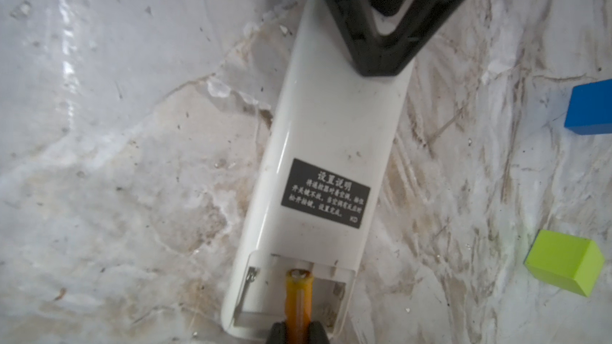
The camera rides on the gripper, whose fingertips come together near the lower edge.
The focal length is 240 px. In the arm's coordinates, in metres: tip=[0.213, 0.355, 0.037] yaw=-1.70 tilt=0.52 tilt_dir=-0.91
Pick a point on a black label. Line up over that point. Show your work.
Black label: pixel (323, 194)
Where the gripper would land: (294, 335)
Error right in the picture ~ 0.013 m
Error up in the picture ~ 0.051 m
Picture right, in the arm's axes = (cos(yaw), sin(yaw)) = (cos(-1.70), sin(-1.70)) = (-0.129, -0.992)
Picture up, in the arm's axes = (-sin(yaw), cos(yaw)) = (0.992, -0.129)
Move = error right * picture right + error up * picture up = 0.013 * (-0.129, -0.992) + 0.051 * (0.992, -0.129) = (0.049, -0.019) m
Goal = tip + move = (0.213, 0.355) + (0.049, -0.019) = (0.262, 0.336) m
Distance to move = sqrt(0.049**2 + (-0.019)**2) = 0.053 m
Lined up before moving (within 0.02 m)? 0.053 >= 0.02, so no
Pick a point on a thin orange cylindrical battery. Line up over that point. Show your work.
Thin orange cylindrical battery: pixel (299, 278)
Where the gripper would land: (294, 335)
Error right in the picture ~ 0.001 m
Error up in the picture ~ 0.022 m
Picture right, in the arm's axes = (cos(yaw), sin(yaw)) = (cos(-1.70), sin(-1.70)) = (-0.129, -0.992)
Picture up, in the arm's axes = (-sin(yaw), cos(yaw)) = (0.992, -0.129)
Move = error right * picture right + error up * picture up = 0.001 * (-0.129, -0.992) + 0.022 * (0.992, -0.129) = (0.022, -0.004) m
Goal = tip + move = (0.213, 0.355) + (0.022, -0.004) = (0.235, 0.351) m
Distance to move = sqrt(0.022**2 + (-0.004)**2) = 0.022 m
Lined up before moving (within 0.02 m)? 0.022 >= 0.02, so no
